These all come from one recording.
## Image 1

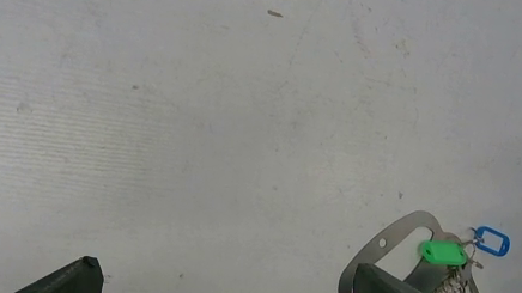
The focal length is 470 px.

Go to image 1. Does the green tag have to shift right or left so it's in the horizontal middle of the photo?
left
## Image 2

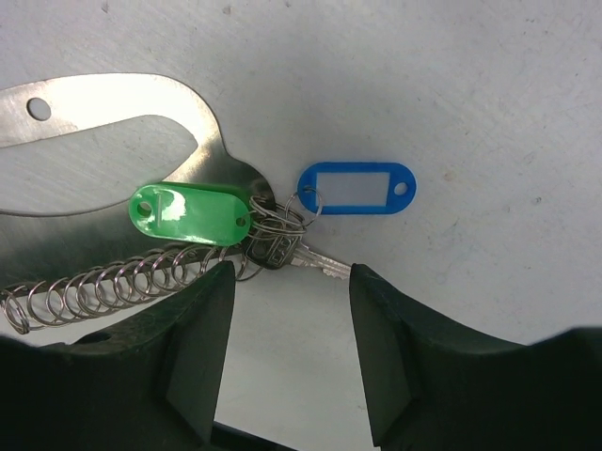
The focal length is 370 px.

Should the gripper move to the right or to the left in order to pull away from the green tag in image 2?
right
